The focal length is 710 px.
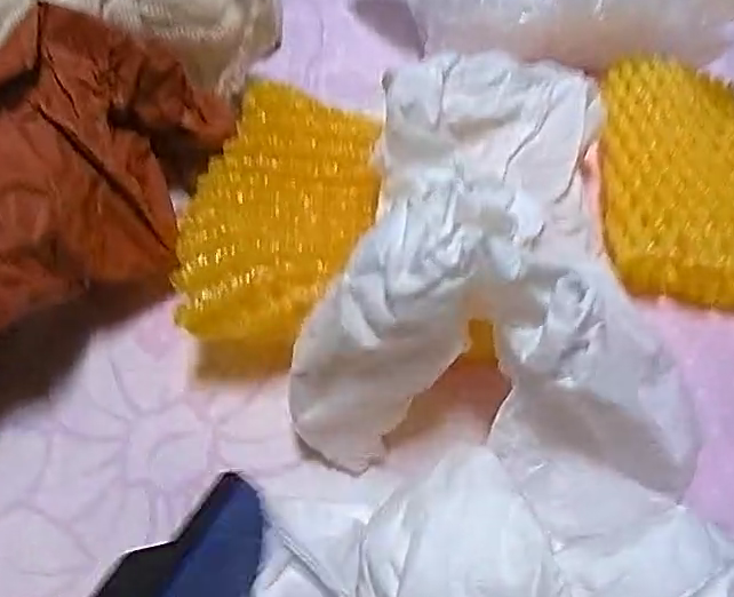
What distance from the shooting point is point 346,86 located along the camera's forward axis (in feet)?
0.651

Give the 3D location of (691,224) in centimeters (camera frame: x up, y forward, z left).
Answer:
(1.7, 15.1, -7.5)

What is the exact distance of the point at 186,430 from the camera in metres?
0.130

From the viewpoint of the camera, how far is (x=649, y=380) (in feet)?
0.378

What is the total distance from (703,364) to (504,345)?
0.066m

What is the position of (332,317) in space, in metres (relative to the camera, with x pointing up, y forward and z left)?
(-0.003, 0.107, 0.005)

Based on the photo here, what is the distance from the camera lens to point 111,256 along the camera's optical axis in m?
0.133

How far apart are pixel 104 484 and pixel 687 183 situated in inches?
5.74

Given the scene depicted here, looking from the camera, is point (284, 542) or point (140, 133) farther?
point (140, 133)

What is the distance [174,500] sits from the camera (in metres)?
0.121

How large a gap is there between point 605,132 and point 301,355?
108mm

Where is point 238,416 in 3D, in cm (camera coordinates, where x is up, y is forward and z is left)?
(-2.2, 13.2, 2.5)

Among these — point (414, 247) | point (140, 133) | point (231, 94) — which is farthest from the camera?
point (231, 94)

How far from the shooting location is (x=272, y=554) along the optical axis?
115mm

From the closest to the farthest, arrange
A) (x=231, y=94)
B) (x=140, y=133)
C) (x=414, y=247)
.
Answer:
(x=414, y=247) → (x=140, y=133) → (x=231, y=94)

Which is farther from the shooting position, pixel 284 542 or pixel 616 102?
pixel 616 102

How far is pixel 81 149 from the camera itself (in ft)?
0.425

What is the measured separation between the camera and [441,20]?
189 mm

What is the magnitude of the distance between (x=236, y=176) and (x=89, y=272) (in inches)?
1.41

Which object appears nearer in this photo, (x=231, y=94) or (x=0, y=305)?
(x=0, y=305)

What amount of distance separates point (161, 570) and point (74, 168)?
0.078 meters

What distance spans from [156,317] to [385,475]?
0.059 meters

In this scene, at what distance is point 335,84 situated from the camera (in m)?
0.199
